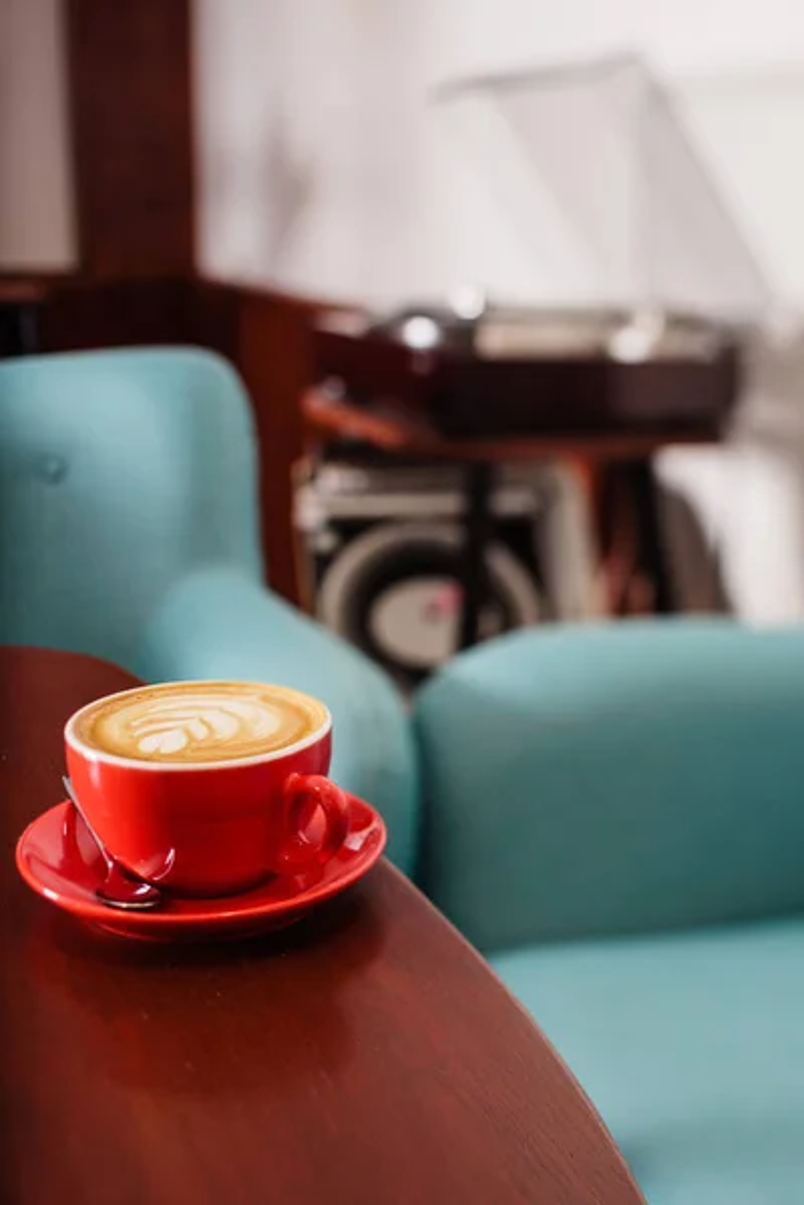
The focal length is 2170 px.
Query: Please tell me the depth of the red coffee cup as seen from the camera.
Result: 834 millimetres
Query: The red coffee cup length?
Result: 103 millimetres
Query: Distance, the red coffee cup at pixel (212,812) to the spoon on saucer at pixel (115,872)?
Result: 51 millimetres
Query: How long is the cappuccino foam at its longest point?
Result: 103 millimetres
Query: I'd like the real length of the red saucer at pixel (230,916), please.
Result: 131 millimetres
